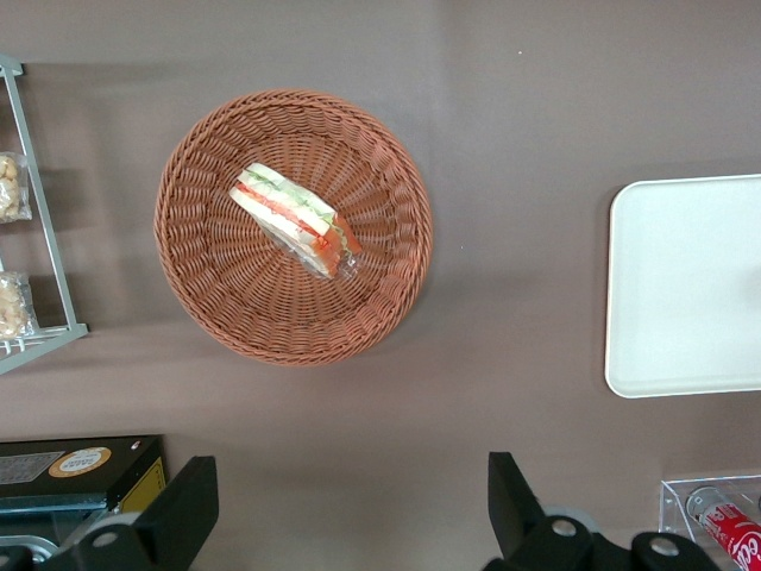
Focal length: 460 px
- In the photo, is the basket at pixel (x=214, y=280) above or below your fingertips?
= above
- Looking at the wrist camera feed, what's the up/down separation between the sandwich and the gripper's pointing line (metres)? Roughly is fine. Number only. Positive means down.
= -0.08
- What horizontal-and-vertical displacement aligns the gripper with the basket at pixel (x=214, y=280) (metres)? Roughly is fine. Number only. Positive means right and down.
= -0.18, +0.00
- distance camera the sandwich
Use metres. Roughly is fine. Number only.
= 0.43
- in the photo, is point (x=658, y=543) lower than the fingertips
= yes
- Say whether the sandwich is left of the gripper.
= yes
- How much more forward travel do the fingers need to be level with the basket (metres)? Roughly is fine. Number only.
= 0.38
